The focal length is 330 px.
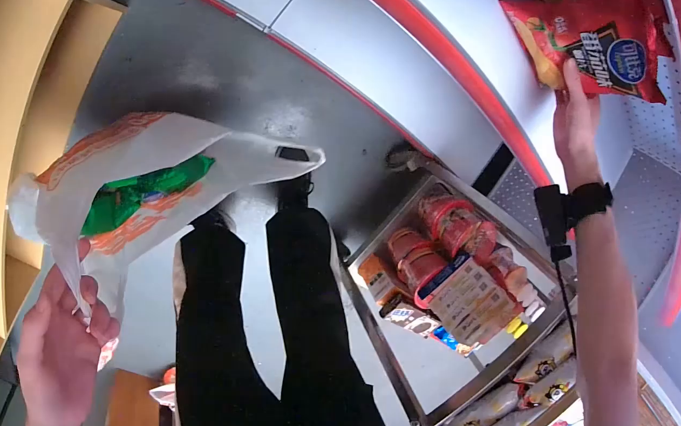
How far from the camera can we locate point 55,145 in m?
0.620

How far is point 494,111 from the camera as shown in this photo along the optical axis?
0.398m

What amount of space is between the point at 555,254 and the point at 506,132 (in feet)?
0.626

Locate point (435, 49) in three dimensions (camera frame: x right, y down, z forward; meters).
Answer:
(0.113, -0.194, 0.346)

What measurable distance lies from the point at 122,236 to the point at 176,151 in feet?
0.565

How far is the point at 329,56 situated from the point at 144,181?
0.453m

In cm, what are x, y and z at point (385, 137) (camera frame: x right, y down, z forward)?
(13.9, -23.3, 100.3)

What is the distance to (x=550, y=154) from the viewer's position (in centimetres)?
44.1

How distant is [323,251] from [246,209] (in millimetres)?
308

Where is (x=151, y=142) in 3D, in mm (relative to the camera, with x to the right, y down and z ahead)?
(-266, -107, 412)

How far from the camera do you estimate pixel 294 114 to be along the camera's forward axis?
876 mm

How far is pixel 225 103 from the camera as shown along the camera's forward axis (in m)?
0.802

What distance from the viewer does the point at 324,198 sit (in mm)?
991

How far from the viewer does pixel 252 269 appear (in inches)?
30.98

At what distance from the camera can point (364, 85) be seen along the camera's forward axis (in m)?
0.706

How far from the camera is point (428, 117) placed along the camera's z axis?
777mm
